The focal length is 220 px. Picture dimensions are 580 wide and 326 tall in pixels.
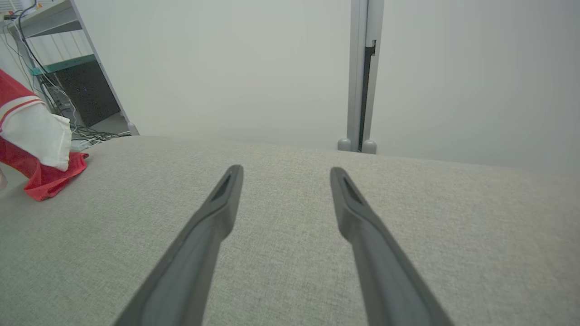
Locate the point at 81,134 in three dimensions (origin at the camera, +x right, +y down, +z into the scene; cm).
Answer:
(-161.3, -19.8, 165.9)

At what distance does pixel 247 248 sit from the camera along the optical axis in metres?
0.216

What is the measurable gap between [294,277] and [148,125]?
1.046m

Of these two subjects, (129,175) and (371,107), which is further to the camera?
(371,107)

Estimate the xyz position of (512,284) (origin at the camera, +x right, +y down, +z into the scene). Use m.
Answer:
(0.177, 0.099, 0.163)

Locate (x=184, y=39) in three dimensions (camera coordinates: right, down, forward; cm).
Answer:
(-32.6, -37.6, 67.7)

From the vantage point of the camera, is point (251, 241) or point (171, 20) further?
point (171, 20)

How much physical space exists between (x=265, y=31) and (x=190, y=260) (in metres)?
0.633

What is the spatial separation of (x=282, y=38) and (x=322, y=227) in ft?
1.697

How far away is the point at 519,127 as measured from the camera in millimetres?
473

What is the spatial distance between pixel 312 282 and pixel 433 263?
0.105 m

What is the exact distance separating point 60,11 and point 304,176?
148.2 centimetres

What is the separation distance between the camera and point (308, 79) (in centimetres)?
60.0

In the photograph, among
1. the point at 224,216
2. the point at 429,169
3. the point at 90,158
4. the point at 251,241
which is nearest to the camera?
the point at 224,216

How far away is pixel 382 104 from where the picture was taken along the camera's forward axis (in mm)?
566

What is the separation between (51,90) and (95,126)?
0.378 m

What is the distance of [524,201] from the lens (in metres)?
0.238

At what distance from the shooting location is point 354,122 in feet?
2.039

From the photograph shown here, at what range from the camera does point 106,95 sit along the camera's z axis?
1933mm

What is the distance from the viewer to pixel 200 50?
26.61 inches

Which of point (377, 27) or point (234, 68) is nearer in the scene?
point (377, 27)

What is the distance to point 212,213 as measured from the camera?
0.252ft

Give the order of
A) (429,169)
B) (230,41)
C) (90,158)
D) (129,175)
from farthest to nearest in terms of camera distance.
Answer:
(230,41), (90,158), (129,175), (429,169)
